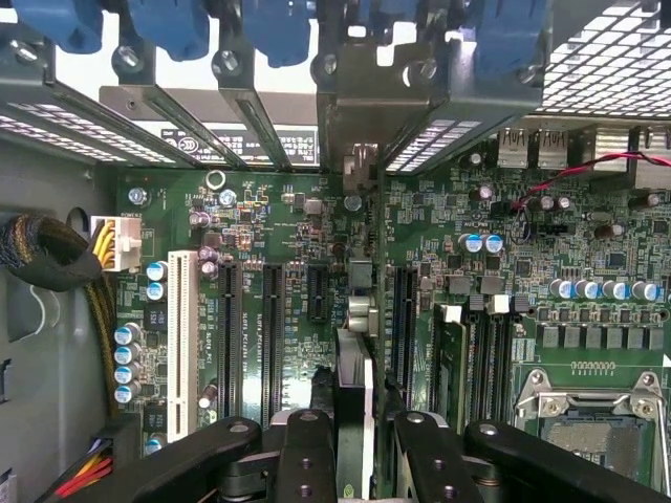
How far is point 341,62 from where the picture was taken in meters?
0.085

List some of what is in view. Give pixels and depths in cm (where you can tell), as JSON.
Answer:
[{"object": "blue retainer clips", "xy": [167, 25], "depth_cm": 7.2}, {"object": "motherboard", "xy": [273, 221], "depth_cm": 19.4}, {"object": "gpu", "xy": [355, 378]}, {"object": "open processor socket", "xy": [593, 418], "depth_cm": 20.0}]

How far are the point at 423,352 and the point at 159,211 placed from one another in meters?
0.141

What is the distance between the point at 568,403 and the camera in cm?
20.0

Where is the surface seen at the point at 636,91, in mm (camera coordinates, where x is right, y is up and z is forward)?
(97, 53, 132)

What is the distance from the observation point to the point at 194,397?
0.192m

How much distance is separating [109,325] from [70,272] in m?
0.058

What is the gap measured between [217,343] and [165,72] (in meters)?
0.137

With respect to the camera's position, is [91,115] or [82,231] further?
[82,231]

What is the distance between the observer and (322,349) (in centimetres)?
19.7

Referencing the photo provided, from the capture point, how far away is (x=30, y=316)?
5.80 inches

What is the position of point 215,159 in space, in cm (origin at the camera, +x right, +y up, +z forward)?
(-5.1, 4.1, 17.5)

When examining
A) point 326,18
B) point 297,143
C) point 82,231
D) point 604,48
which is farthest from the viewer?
point 82,231

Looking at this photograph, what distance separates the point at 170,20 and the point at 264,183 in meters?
0.122

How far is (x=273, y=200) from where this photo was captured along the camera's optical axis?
0.194 meters

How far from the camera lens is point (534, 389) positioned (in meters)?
0.200

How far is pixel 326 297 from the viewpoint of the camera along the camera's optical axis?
193 millimetres

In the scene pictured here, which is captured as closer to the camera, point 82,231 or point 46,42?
point 46,42
